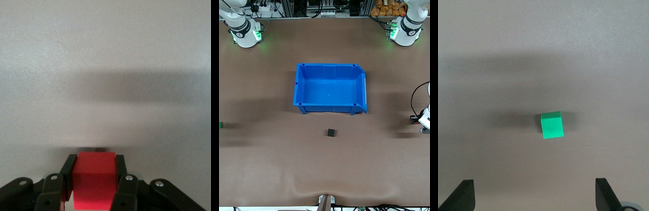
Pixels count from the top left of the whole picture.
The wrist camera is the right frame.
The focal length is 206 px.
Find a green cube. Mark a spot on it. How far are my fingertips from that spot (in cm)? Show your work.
Where the fingertips would meet: pixel (535, 182), depth ≈ 16.4 cm
Green cube: pixel (552, 125), depth ≈ 35.1 cm
Forward = object depth - fingertip depth = 35.1 - 16.4 = 18.7 cm
Right of the fingertips ≈ 1.7 cm
Down from the fingertips ≈ -2.9 cm
Total distance = √(forward² + right² + down²) = √(18.7² + 1.7² + (-2.9)²) = 19.0 cm
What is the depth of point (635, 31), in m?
0.338
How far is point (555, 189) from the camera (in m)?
0.423
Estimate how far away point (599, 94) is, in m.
0.368
